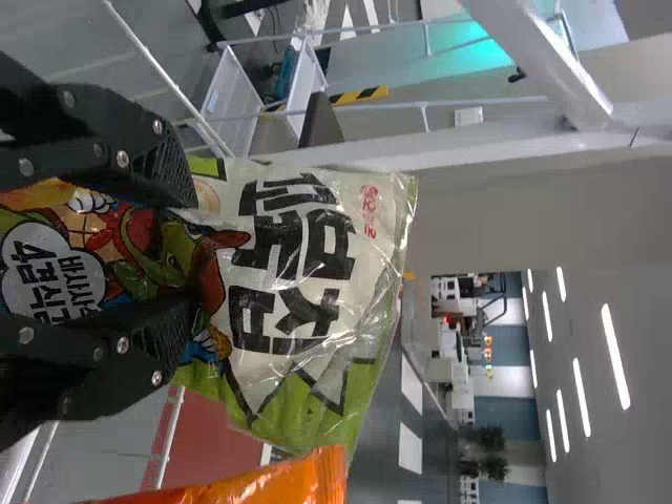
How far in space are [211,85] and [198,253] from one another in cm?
198.3

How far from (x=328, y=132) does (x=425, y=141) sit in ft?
3.716

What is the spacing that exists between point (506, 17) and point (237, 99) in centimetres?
211.4

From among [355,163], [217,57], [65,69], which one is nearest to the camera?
[355,163]

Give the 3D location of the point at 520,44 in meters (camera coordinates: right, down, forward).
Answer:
(0.075, -0.085, 0.170)

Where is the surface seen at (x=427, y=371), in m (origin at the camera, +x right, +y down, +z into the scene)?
(1.330, 1.862, 6.311)

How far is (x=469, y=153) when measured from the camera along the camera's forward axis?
22.8 cm

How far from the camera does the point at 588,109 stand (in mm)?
195

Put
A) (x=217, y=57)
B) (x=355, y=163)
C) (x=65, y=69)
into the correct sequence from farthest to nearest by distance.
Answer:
(x=217, y=57)
(x=65, y=69)
(x=355, y=163)

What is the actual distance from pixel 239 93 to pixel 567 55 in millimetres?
2142

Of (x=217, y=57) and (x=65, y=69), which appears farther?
(x=217, y=57)

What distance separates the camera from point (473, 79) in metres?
1.905

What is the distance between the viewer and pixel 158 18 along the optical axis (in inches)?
68.84

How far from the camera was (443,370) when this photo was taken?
6322 millimetres

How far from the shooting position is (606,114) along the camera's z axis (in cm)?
19.7

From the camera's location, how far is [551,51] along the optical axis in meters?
0.170

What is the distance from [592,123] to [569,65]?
4.0 centimetres

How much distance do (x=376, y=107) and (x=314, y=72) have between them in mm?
410

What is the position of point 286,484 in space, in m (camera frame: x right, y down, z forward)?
(-0.019, 0.083, 0.145)

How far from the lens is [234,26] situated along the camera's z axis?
2233 millimetres

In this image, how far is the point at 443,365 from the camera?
633.1cm
